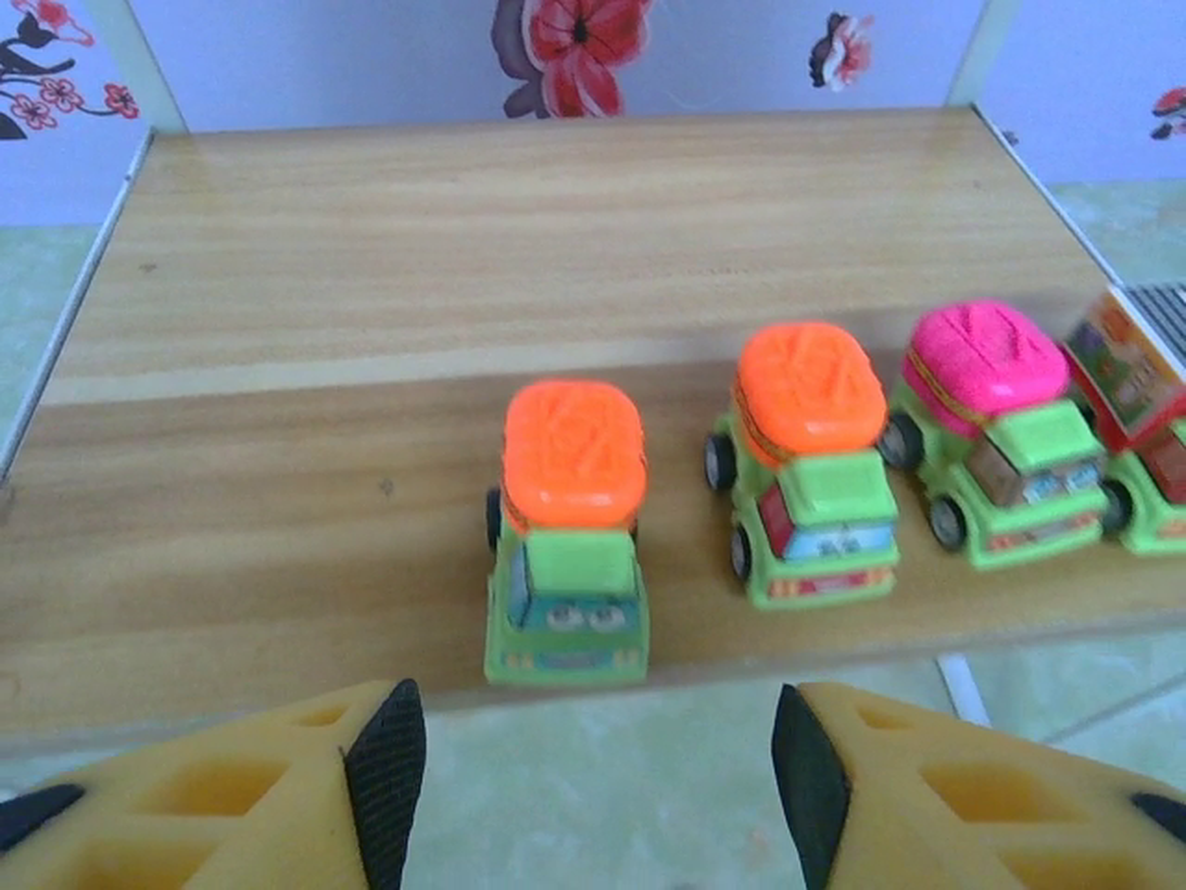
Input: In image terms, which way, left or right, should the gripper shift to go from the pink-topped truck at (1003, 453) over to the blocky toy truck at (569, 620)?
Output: left
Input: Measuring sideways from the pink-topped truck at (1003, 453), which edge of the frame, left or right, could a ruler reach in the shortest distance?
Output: right
